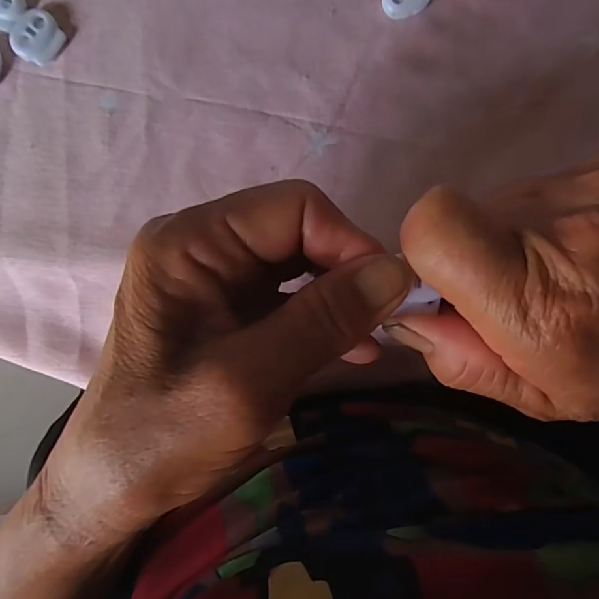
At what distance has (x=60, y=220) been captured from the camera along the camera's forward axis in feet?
0.71

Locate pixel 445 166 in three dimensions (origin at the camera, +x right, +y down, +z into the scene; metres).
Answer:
(0.068, -0.062, 0.218)

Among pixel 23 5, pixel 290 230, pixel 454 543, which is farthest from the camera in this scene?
pixel 23 5

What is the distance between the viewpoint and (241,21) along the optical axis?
218 millimetres

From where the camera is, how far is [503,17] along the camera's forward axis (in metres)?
0.22

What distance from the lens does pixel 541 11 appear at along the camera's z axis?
0.22 metres

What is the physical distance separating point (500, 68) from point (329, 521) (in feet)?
0.72

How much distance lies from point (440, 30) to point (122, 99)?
14.9 cm

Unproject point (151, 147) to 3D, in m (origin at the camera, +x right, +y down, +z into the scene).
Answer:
(-0.068, -0.069, 0.218)

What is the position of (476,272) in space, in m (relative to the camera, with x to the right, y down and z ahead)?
(0.047, -0.007, 0.122)

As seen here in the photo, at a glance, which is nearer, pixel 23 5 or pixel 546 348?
pixel 546 348

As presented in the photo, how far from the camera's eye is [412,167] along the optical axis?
0.22 meters

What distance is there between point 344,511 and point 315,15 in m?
0.22

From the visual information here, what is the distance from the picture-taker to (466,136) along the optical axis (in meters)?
0.22

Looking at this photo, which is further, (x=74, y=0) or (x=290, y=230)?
(x=74, y=0)

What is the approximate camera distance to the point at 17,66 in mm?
216

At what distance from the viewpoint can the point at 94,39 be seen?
0.710 feet

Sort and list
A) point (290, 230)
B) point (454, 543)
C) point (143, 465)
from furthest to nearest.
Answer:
point (454, 543)
point (290, 230)
point (143, 465)

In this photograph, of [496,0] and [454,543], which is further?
[496,0]

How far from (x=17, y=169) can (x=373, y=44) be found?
0.17 meters

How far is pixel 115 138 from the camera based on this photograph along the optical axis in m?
0.22

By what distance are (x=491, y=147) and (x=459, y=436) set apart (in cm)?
14.2

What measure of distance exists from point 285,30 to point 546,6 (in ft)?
0.40
